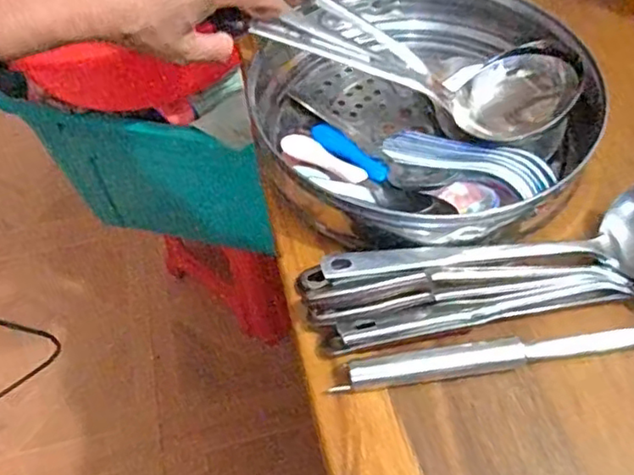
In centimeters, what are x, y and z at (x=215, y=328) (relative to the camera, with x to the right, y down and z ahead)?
(-19.3, 17.5, 119.9)

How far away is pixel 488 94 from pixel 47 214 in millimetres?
1139

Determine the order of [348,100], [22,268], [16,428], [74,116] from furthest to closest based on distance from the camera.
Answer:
[22,268] → [16,428] → [74,116] → [348,100]

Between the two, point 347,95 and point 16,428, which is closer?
point 347,95

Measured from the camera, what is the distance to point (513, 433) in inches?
14.06

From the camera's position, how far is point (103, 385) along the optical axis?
1.15m

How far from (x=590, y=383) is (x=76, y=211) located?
120.4cm

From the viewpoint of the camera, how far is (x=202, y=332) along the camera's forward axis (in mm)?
1195

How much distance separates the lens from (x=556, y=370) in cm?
37.7

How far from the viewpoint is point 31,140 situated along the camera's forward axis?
4.707ft

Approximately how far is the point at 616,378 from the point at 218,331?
0.91 metres

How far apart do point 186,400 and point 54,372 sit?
0.841 ft

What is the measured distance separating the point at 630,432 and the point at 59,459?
0.99m

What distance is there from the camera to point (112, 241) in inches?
51.58

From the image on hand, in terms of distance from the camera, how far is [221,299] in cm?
121.9

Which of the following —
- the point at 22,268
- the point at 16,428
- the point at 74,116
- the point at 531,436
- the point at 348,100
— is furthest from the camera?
the point at 22,268

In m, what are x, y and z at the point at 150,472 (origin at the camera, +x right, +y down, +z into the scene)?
(-0.282, 0.400, 1.064)

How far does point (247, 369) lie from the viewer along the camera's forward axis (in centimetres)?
116.4

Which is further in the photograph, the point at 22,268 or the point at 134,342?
the point at 22,268

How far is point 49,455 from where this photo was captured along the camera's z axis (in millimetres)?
1083

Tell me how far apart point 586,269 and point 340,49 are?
0.24 metres

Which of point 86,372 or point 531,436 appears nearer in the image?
point 531,436

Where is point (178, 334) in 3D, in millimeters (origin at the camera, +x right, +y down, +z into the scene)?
(-263, 185, 1194)
